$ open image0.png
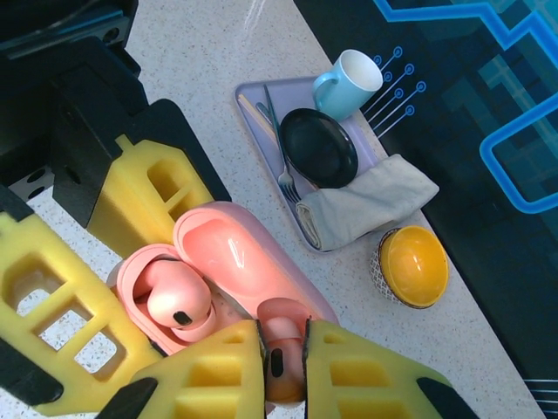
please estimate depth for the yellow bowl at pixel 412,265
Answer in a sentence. The depth at the yellow bowl at pixel 412,265 is 0.512 m.
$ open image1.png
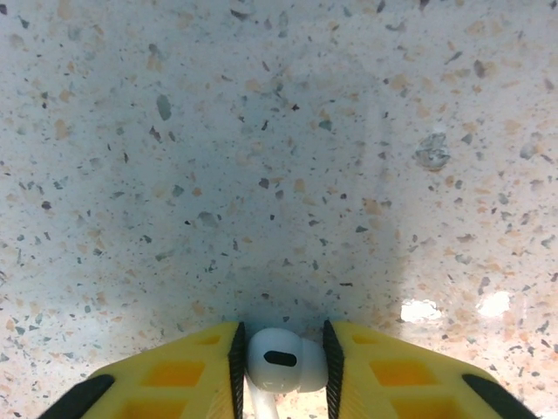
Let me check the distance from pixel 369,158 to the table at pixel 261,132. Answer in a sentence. Pixel 369,158 and the table at pixel 261,132 sit about 0.026 m from each other.
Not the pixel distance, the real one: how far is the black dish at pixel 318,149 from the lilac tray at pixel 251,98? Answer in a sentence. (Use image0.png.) The distance from the black dish at pixel 318,149 to the lilac tray at pixel 251,98 is 0.137 m.
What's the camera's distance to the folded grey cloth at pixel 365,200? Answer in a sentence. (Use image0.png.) Measured from the camera, the folded grey cloth at pixel 365,200 is 0.523 m away.
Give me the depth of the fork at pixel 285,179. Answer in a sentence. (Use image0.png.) The fork at pixel 285,179 is at a depth of 0.518 m.
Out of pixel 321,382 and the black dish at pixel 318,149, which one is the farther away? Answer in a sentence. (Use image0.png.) Ranking pixel 321,382 and the black dish at pixel 318,149 by depth, the farther comes out as the black dish at pixel 318,149.
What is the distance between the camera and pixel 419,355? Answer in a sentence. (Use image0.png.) Pixel 419,355 has a depth from the camera of 0.509 m.
